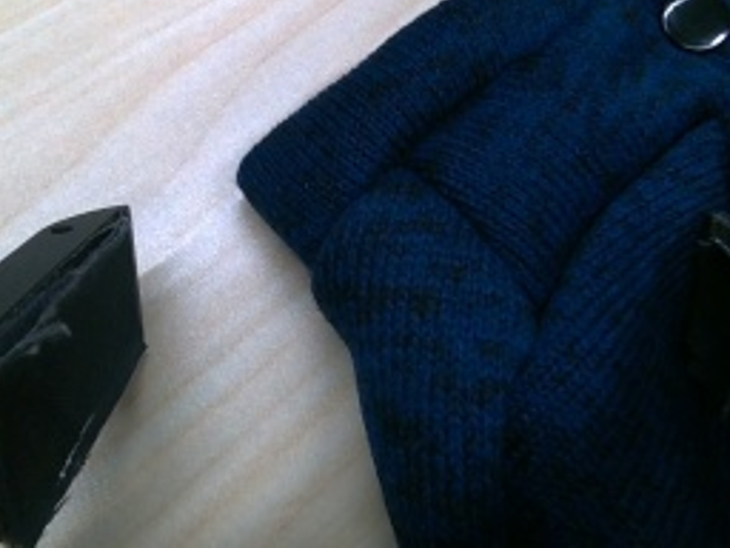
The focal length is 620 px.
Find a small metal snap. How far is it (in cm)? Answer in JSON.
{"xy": [697, 21], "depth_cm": 10.1}
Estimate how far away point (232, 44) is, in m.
0.126
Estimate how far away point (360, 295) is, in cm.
8.4
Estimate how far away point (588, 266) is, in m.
0.087
